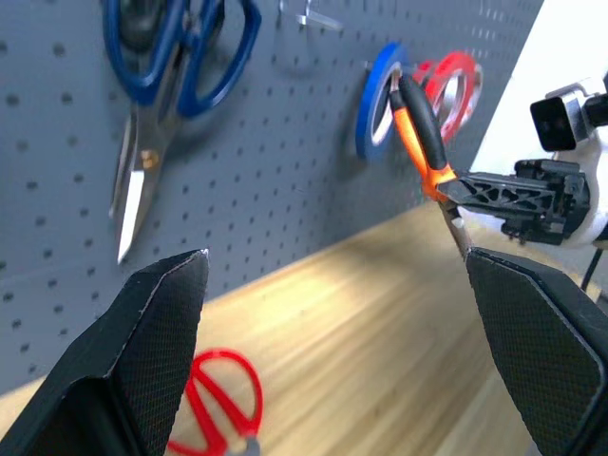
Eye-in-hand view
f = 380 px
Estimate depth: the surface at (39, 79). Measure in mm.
The depth is 188 millimeters.
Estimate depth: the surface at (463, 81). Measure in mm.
The depth is 456 millimeters.
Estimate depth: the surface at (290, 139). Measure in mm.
The depth is 340 millimeters.
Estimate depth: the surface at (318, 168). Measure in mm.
The depth is 393 millimeters.
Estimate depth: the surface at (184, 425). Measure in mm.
The depth is 282 millimeters.
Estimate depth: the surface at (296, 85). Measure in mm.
The depth is 313 millimeters.
